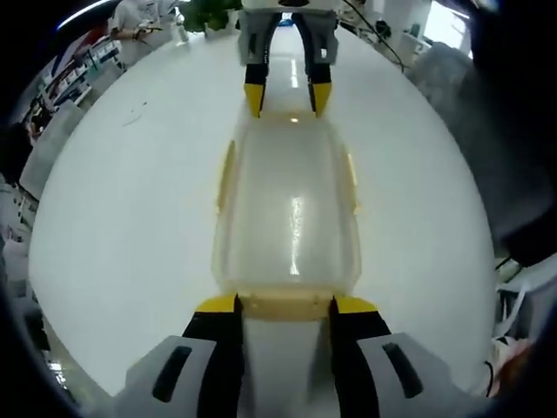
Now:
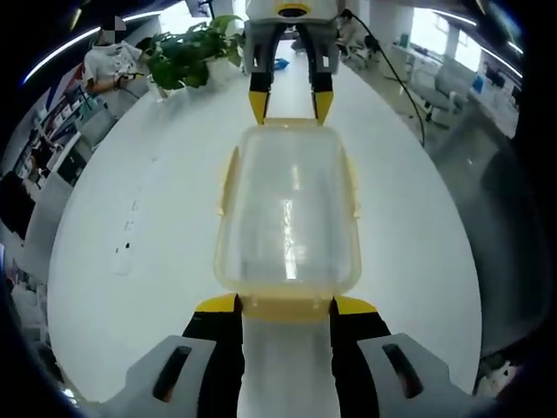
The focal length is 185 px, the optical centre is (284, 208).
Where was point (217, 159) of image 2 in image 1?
[232, 56]
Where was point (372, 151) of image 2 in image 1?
[353, 60]
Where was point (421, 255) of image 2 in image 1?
[393, 105]
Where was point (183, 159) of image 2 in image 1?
[204, 60]
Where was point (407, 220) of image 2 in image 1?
[378, 88]
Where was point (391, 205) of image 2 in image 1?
[364, 79]
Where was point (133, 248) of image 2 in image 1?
[149, 104]
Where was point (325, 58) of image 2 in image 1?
moved
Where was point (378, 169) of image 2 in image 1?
[355, 66]
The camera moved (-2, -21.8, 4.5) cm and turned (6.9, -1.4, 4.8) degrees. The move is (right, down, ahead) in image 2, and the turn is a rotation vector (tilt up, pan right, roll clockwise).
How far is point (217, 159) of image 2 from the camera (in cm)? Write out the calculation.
In image 1: (232, 56)
Lens distortion: too large to triangulate
Estimated depth ~ 31.1 cm
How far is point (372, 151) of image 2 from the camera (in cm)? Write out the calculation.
In image 1: (353, 60)
Lens distortion: too large to triangulate
Estimated depth ~ 29.8 cm
